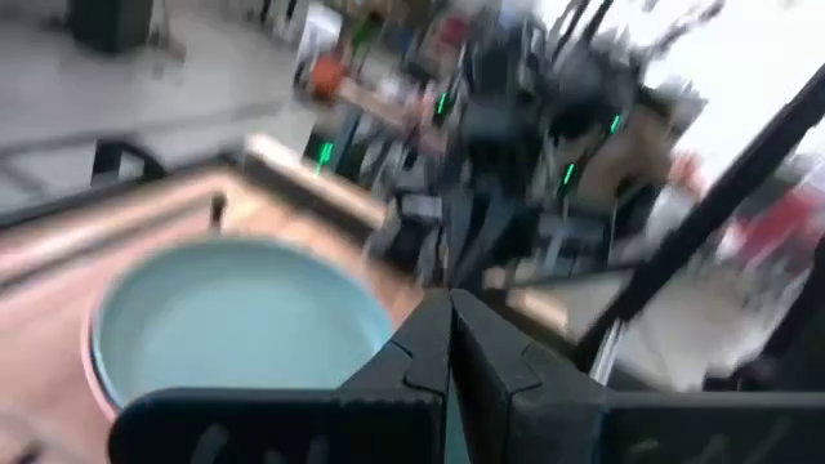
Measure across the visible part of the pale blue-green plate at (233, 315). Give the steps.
Actual span ≈ 18.8 cm
Edges: (93, 329), (380, 303)
Span in the image = √((380 − 93)² + (329 − 303)²) = 288 px
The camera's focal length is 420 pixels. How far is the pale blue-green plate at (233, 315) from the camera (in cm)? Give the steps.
Distance = focal length × actual span ÷ span in the image = 420 × 18.8 ÷ 288 = 27.4 cm
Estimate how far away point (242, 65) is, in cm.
444.1
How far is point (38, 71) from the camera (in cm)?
253.0
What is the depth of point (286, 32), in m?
5.44
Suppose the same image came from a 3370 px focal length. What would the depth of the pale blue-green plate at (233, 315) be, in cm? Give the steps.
Distance = focal length × actual span ÷ span in the image = 3370 × 18.8 ÷ 288 = 220.0 cm
